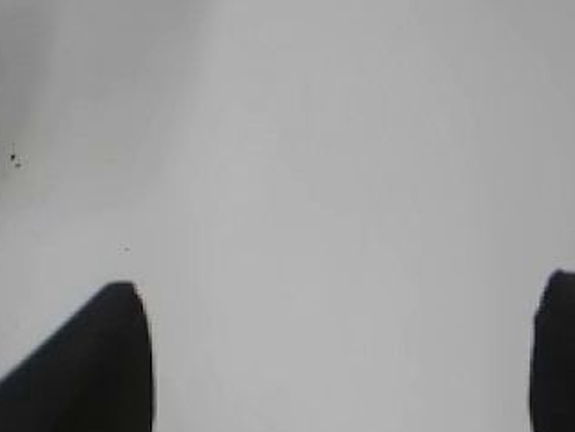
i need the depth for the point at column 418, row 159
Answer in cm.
41.8 cm.
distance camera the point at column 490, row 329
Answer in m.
0.365 m.
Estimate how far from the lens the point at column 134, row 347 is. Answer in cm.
11.4 cm.
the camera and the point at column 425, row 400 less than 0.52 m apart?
Yes.
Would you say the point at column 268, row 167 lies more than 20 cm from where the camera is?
Yes.
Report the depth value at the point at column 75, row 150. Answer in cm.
44.3 cm.
